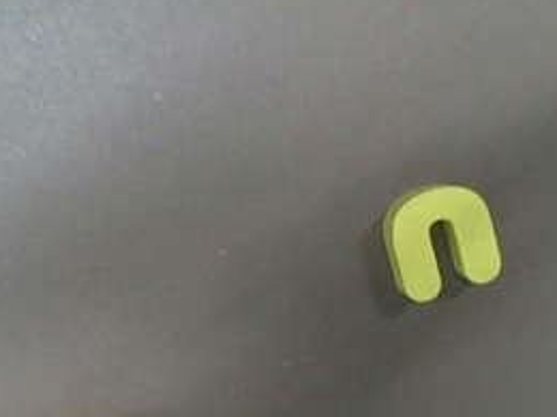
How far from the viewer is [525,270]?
0.659ft

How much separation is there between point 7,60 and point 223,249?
2.47 inches

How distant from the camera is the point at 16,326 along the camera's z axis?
0.592 ft

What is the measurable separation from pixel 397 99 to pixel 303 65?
0.075 feet

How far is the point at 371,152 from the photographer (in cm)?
19.2

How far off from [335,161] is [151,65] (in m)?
0.05

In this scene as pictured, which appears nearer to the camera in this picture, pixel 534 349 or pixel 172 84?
pixel 172 84

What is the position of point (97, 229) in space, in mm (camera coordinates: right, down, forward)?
(-40, 5, 182)

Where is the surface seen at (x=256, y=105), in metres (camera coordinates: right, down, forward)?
(-0.005, -0.023, 0.186)

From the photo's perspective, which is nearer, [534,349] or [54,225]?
[54,225]

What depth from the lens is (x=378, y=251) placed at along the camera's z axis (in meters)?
0.19

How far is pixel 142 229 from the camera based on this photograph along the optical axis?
0.18 meters

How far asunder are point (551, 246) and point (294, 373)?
2.66 inches

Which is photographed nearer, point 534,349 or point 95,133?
point 95,133

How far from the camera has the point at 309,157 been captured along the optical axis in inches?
7.46

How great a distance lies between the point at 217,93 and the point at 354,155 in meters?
0.03

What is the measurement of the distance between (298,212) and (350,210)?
0.01 meters

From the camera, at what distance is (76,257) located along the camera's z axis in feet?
0.60

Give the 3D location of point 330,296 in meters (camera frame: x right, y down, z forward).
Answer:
(0.012, 0.020, 0.193)

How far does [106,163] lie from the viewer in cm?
18.1

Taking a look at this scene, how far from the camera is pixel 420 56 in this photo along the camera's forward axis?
0.631 ft
